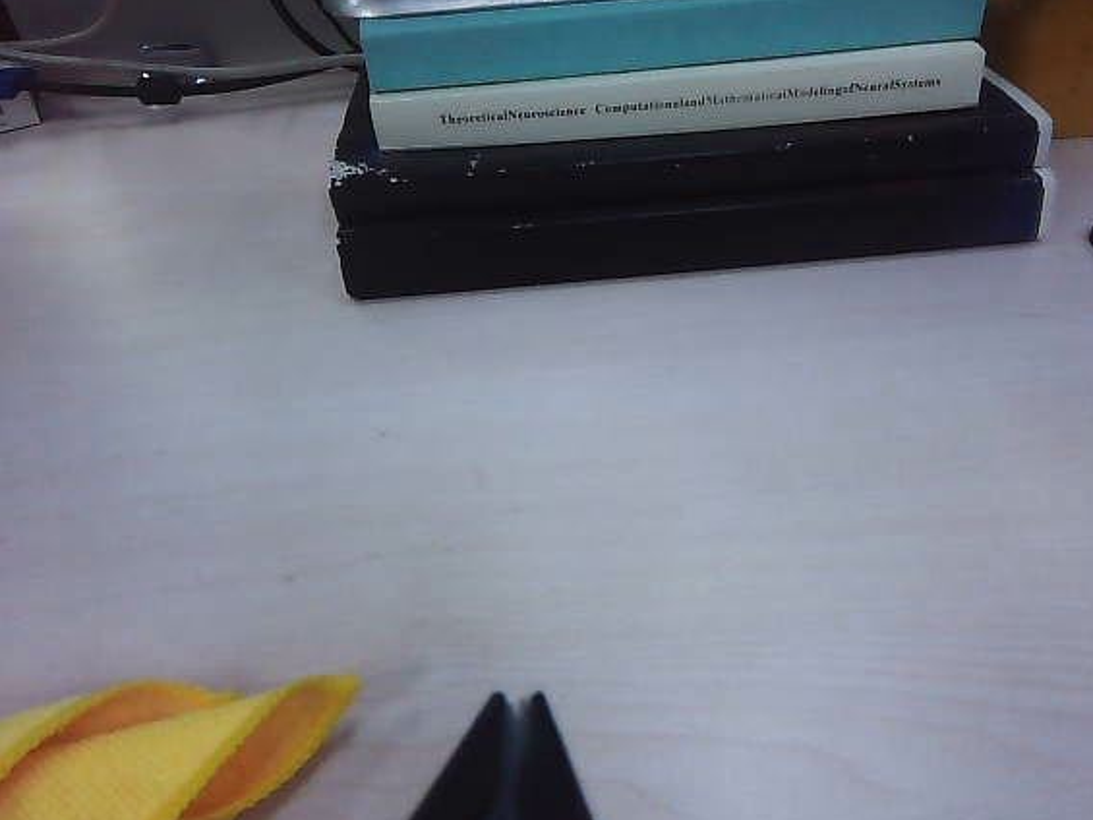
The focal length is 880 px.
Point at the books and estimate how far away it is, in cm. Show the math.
Position in the image: (683, 122)
Edges: (335, 153), (1047, 146)
Size in the image = √((1047 - 335)² + (153 - 146)²) = 712 px
Actual size ≈ 29.1 cm
Depth = focal length × actual size / size in the image = 880 × 29.1 / 712 = 36.0 cm
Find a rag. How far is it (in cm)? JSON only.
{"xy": [151, 753], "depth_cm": 19.1}
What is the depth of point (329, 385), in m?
0.317
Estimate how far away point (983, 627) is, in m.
0.228
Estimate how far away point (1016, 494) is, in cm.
26.3
